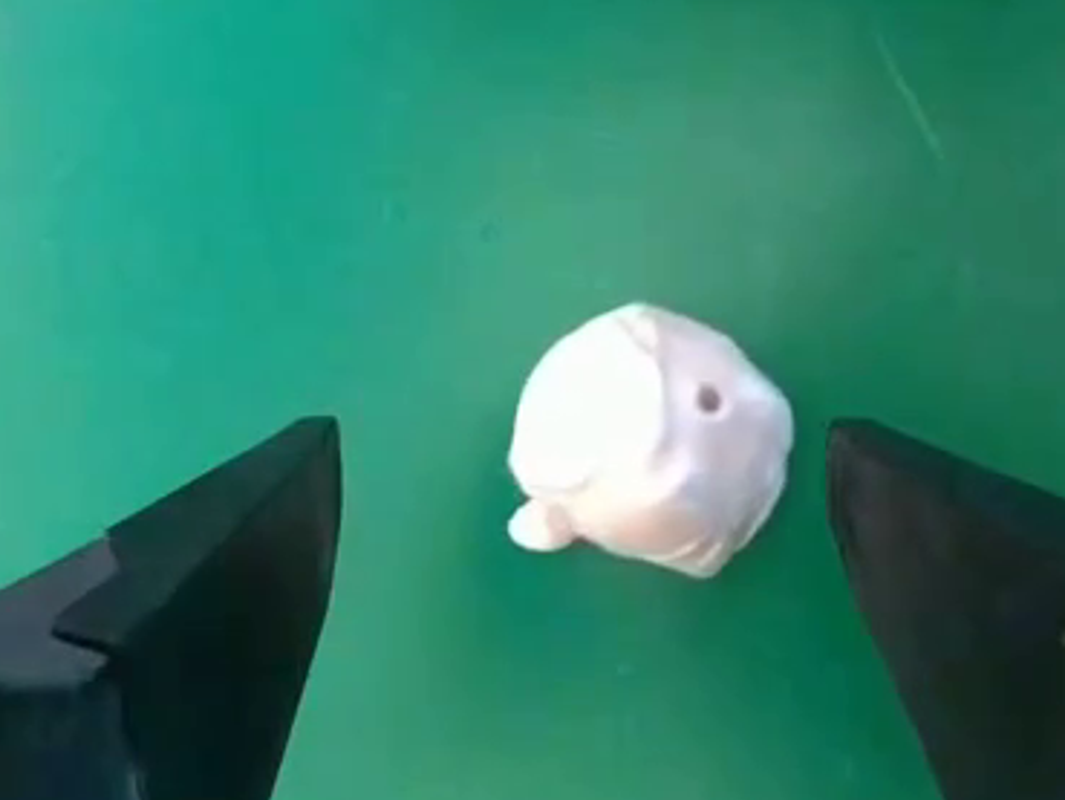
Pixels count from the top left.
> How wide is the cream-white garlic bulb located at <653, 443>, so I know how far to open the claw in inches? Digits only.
1.4
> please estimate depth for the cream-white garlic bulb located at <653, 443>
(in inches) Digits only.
4.4
